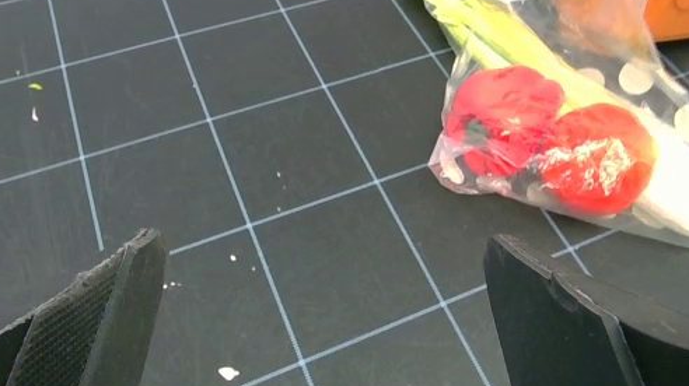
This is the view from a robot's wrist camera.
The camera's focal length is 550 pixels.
Q1. What is the separation between the fingertips and the bag seen at (x=560, y=111) (centimeters)? Digits only.
A1. 30.2

